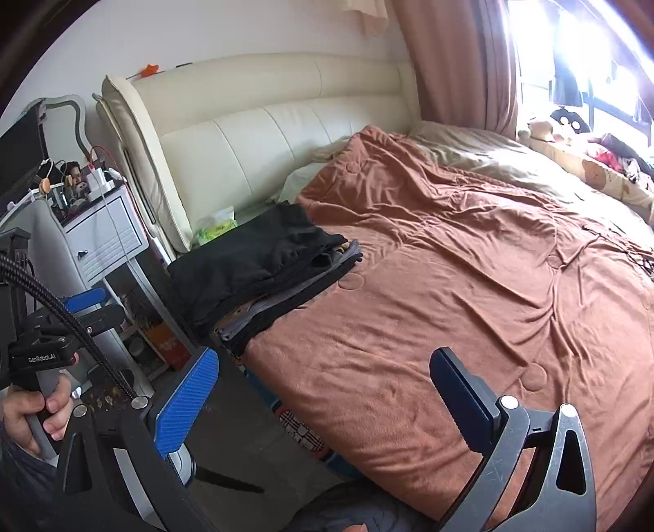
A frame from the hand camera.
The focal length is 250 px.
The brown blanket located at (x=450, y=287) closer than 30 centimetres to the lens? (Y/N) N
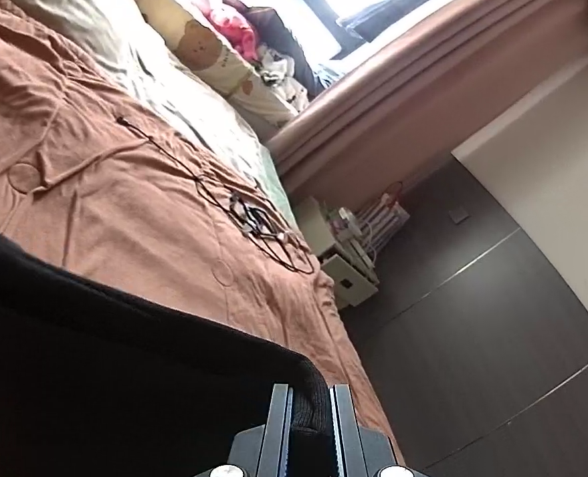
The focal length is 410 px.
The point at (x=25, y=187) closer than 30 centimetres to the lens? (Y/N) N
